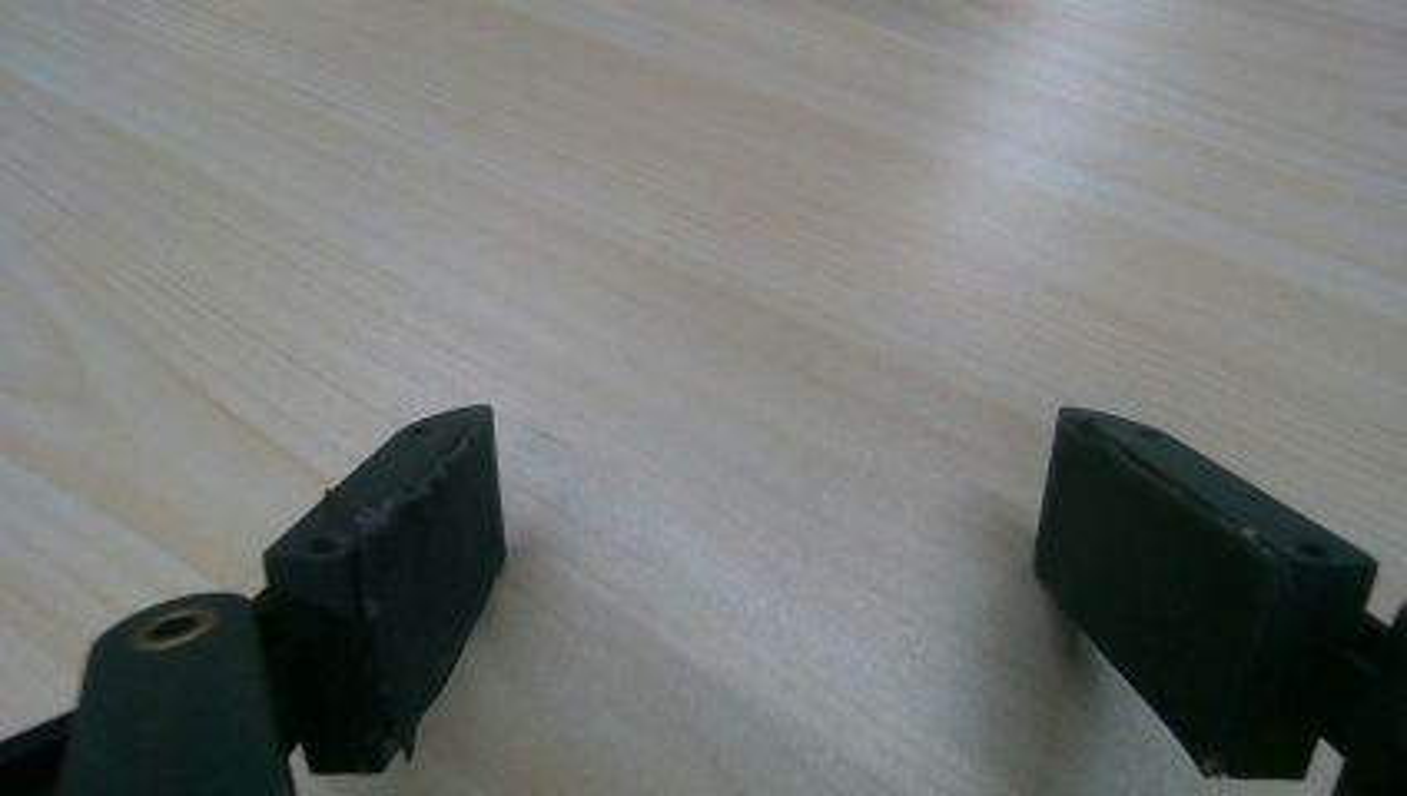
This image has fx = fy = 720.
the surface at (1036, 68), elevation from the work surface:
0.0 cm.
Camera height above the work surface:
10.0 cm.
